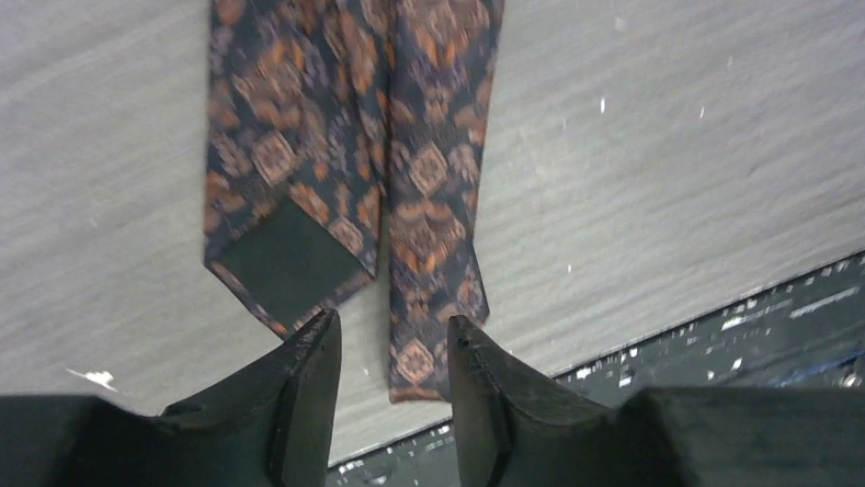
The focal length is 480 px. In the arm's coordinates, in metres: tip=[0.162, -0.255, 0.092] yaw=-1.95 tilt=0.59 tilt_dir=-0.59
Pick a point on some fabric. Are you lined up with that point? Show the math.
Fabric: pixel (350, 79)
Spot straight below the gripper: (371, 258)
Offset right in the image ≈ -0.007 m
Offset up in the image ≈ 0.078 m
Image right, in the arm's axes = (cos(yaw), sin(yaw)) = (cos(-1.95), sin(-1.95)) = (-0.370, -0.929)
Image up, in the arm's axes = (-sin(yaw), cos(yaw)) = (0.929, -0.370)
Move = offset right * image right + offset up * image up = -0.007 * (-0.370, -0.929) + 0.078 * (0.929, -0.370) = (0.075, -0.022) m
Target = tip + move = (0.162, -0.255) + (0.075, -0.022) = (0.237, -0.277) m
Length of the move = sqrt(0.075^2 + (-0.022)^2) = 0.078 m
Lined up (within 0.02 m)? 0.078 >= 0.02, so no
